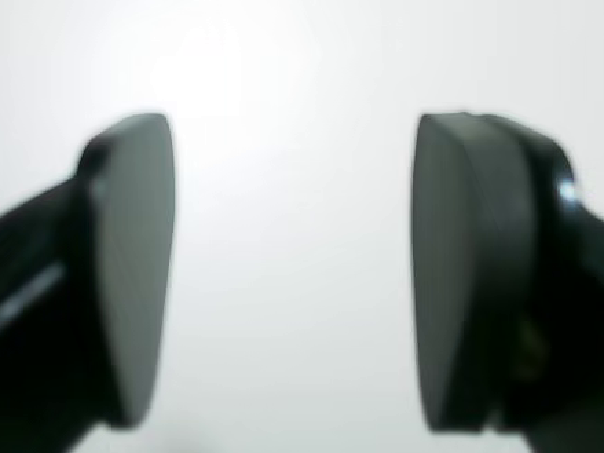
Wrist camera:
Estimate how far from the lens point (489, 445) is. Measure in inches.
8.3 in
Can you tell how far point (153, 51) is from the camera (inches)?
8.5 in
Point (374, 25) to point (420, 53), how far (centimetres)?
1.7 cm
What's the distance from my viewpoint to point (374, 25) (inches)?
9.4 in
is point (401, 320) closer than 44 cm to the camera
yep
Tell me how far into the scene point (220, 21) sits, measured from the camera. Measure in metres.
0.224 m
